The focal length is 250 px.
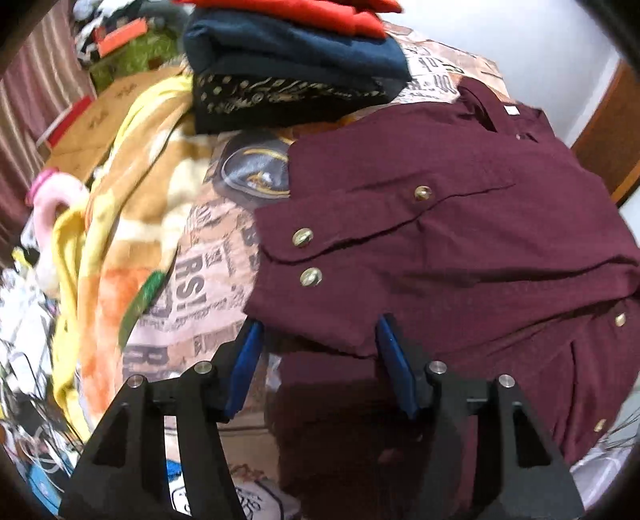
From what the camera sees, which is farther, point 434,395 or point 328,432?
point 328,432

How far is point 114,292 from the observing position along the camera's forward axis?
16.4cm

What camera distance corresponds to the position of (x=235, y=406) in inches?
2.60

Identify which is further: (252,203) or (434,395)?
(252,203)

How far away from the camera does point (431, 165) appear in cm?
16.8

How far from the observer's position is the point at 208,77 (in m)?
0.190

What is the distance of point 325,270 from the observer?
0.410 feet

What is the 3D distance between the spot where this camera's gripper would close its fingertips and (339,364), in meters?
0.027

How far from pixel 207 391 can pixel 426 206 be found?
149 mm

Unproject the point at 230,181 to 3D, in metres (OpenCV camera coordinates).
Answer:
(-0.098, -0.082, 0.242)

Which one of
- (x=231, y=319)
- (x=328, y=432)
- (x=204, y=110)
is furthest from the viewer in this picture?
(x=204, y=110)

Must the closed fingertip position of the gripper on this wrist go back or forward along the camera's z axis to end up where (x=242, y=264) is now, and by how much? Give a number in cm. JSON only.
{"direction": "forward", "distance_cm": 7.1}

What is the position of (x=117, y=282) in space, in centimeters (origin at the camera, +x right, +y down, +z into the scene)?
(-19.3, 2.3, 17.2)

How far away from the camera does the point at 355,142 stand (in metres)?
0.212

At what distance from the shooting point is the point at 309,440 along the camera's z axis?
0.097 meters

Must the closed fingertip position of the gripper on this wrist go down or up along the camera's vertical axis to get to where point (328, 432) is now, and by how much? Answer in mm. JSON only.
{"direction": "down", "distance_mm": 50}

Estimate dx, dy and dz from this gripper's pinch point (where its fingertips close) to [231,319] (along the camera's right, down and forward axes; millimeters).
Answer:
(-67, 11, 39)

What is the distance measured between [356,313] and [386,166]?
0.399ft

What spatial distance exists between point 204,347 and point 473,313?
0.174 m

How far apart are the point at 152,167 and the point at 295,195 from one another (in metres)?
0.184

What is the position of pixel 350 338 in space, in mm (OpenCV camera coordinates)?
(13, 37, 108)

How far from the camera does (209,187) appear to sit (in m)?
0.242

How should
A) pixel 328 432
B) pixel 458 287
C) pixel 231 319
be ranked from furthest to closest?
1. pixel 231 319
2. pixel 458 287
3. pixel 328 432

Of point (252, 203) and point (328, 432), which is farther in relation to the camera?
point (252, 203)

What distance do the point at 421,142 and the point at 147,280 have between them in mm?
268

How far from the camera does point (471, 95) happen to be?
21.2 cm

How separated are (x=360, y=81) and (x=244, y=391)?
300 mm
